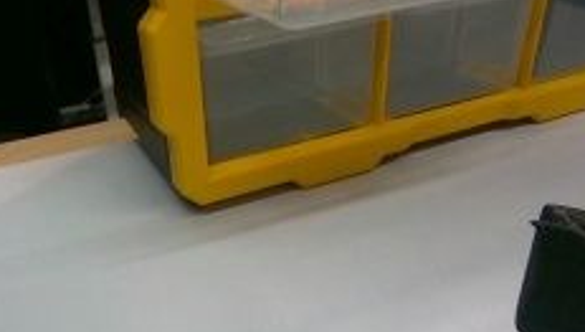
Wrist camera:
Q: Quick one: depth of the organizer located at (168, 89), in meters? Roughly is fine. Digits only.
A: 0.27
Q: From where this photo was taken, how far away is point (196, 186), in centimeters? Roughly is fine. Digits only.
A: 30
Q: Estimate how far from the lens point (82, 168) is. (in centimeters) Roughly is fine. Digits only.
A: 37
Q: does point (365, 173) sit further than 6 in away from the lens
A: Yes
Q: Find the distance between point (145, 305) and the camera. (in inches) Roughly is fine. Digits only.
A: 10
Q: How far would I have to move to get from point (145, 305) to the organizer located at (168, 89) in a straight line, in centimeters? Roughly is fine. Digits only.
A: 11
